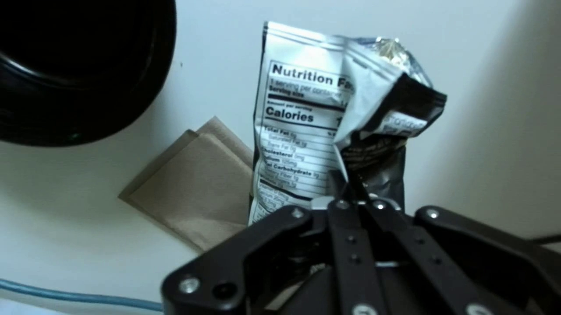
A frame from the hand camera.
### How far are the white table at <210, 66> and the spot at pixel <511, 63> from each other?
0.221 m

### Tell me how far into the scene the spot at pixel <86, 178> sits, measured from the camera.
0.281 m

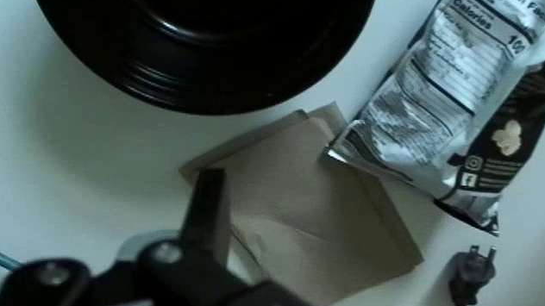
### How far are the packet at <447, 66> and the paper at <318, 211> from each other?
0.159 m

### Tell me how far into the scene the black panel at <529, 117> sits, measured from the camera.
0.363 m

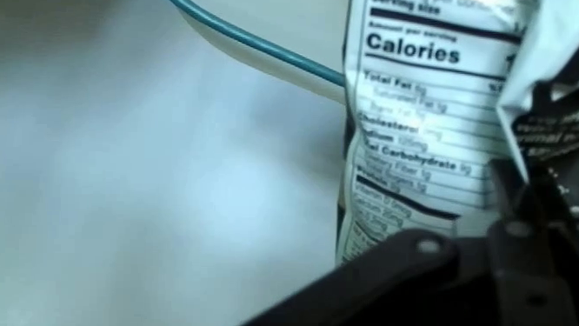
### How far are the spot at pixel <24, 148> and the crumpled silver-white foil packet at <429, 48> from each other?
0.944 m

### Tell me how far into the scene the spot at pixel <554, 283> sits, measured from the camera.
0.097 m

